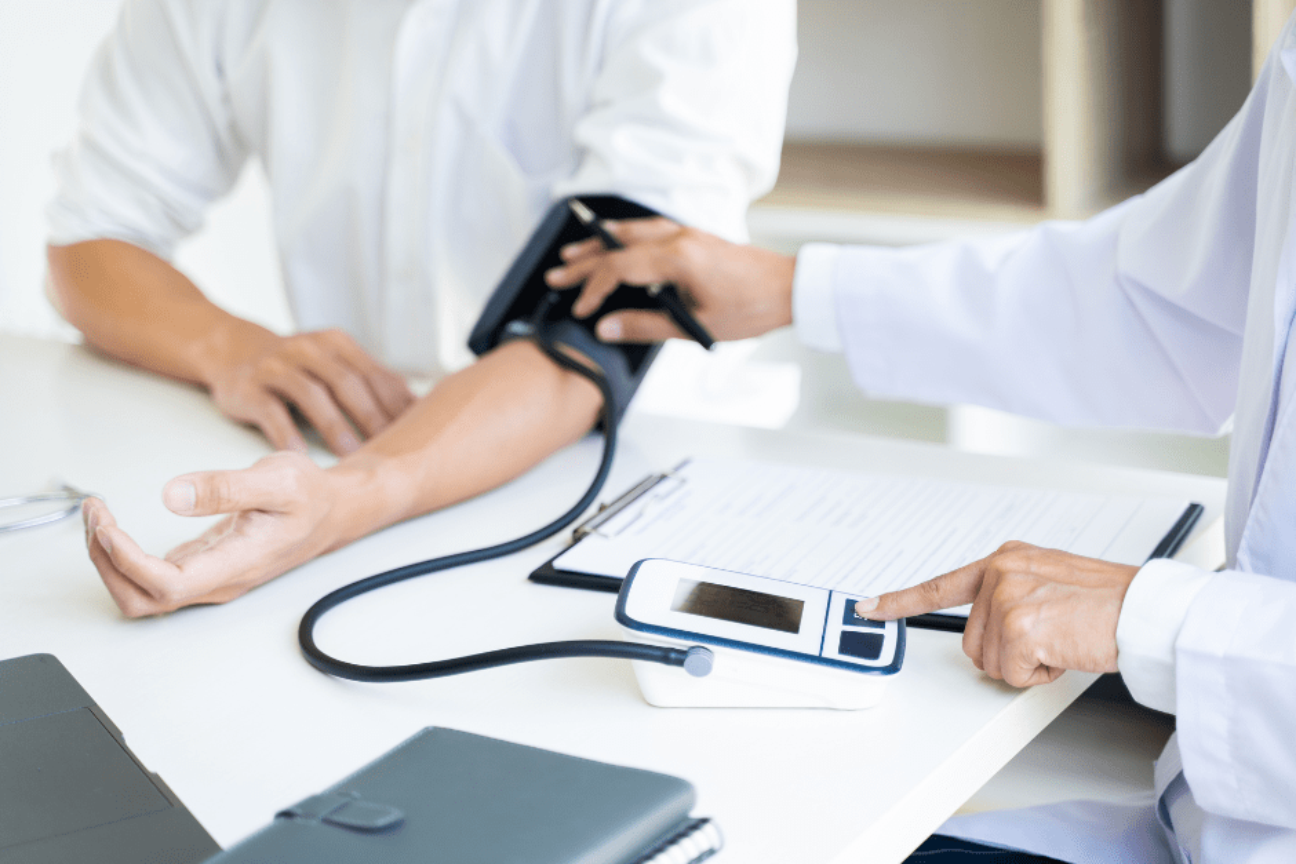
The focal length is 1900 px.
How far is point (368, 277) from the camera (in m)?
1.532
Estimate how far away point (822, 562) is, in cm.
96.9
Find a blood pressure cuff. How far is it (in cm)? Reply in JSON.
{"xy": [556, 306], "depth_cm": 122.9}
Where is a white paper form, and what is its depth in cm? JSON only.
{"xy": [858, 525], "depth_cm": 101.8}
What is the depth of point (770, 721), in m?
0.839
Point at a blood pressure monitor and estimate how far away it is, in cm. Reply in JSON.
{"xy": [757, 641], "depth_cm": 83.7}
